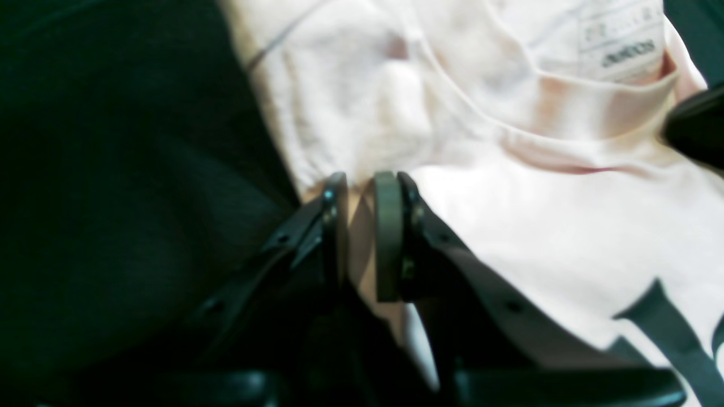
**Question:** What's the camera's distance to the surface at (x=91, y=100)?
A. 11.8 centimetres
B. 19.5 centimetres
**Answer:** A.

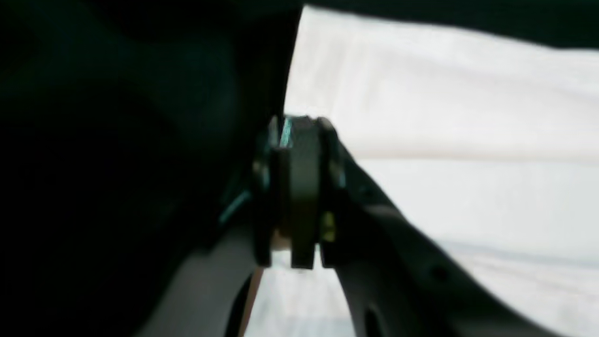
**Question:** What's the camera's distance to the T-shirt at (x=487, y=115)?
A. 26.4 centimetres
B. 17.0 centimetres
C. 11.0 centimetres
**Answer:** B.

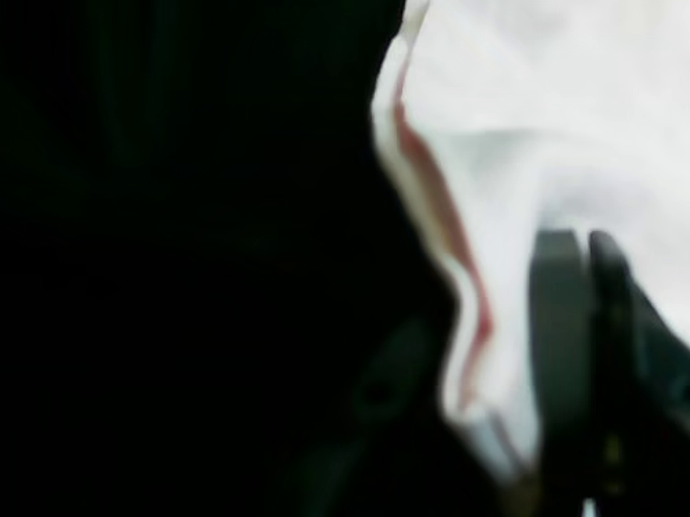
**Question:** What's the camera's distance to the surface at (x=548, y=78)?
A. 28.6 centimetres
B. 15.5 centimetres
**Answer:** A.

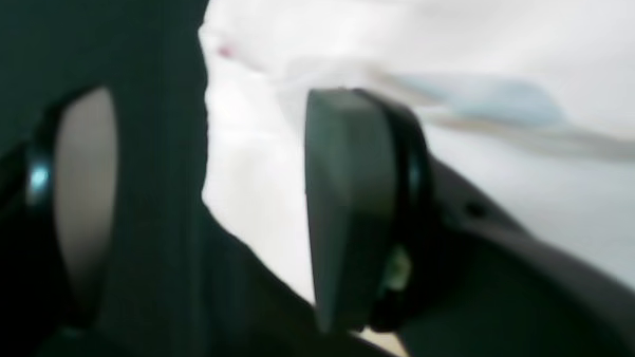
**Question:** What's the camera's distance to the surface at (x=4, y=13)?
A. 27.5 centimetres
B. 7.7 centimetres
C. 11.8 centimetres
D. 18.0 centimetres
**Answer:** A.

